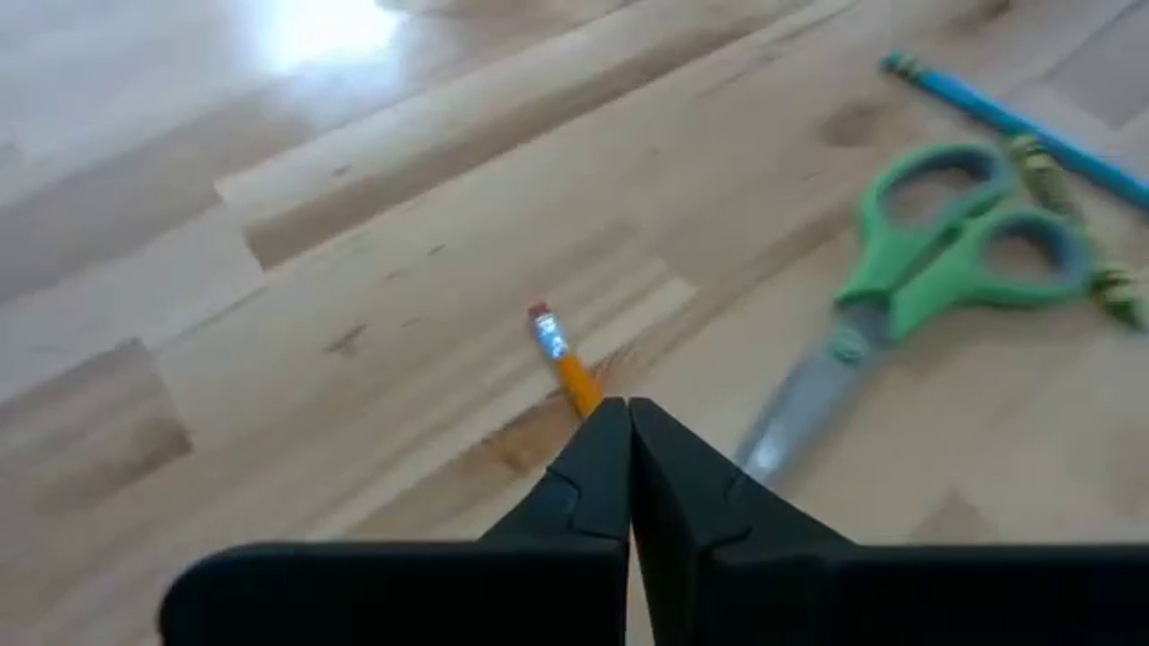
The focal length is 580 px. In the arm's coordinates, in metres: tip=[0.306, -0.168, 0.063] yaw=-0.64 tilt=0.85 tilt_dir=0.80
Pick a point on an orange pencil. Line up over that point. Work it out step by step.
Orange pencil: pixel (580, 384)
Going straight down, the gripper lands at: (585, 497)
Gap right in the picture ≈ -0.002 m
Gap up in the picture ≈ 0.033 m
Picture right, in the arm's axes = (cos(yaw), sin(yaw)) = (cos(-0.64), sin(-0.64)) = (0.802, -0.597)
Picture up, in the arm's axes = (-sin(yaw), cos(yaw)) = (0.597, 0.802)
Move = gap right × picture right + gap up × picture up = -0.002 × (0.802, -0.597) + 0.033 × (0.597, 0.802) = (0.018, 0.028) m
Goal = tip + move = (0.306, -0.168) + (0.018, 0.028) = (0.324, -0.140) m
Distance to move = √(0.018² + 0.028²) = 0.033 m
Already lined up (within 0.02 m)? 0.033 ≥ 0.02, so no
